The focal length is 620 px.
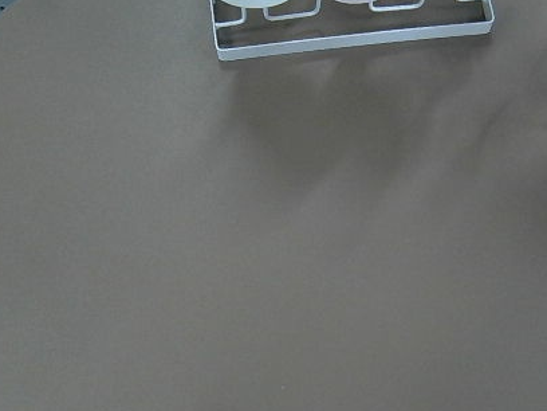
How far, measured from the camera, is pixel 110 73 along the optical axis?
51.0 cm

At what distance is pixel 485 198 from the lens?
0.454m

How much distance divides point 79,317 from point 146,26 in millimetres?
240

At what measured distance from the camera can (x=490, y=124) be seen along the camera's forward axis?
477mm

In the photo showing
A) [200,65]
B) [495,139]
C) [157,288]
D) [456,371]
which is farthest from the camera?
[200,65]

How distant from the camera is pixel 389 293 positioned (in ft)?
1.417

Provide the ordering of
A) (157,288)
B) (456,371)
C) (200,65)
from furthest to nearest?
1. (200,65)
2. (157,288)
3. (456,371)

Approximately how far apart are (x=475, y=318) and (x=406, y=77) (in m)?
0.198

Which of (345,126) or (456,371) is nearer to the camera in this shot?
(456,371)

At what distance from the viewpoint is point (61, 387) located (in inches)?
16.60

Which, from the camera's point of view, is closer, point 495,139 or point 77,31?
point 495,139

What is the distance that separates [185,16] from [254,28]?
0.059 meters

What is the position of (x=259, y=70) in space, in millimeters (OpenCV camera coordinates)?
(-11, -107, 505)

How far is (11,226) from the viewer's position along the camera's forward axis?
466 millimetres

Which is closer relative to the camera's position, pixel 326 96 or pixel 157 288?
pixel 157 288

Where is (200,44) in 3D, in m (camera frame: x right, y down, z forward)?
(-0.058, -0.129, 0.516)

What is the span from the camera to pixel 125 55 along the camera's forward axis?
51.5cm

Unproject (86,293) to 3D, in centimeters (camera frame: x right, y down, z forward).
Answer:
(-13.0, 6.2, 44.5)

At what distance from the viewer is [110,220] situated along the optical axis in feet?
1.521

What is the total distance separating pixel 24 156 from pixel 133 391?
19.7 cm

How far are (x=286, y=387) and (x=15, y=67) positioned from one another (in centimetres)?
32.7

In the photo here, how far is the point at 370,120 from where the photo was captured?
484 millimetres

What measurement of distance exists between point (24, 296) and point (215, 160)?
0.164 metres
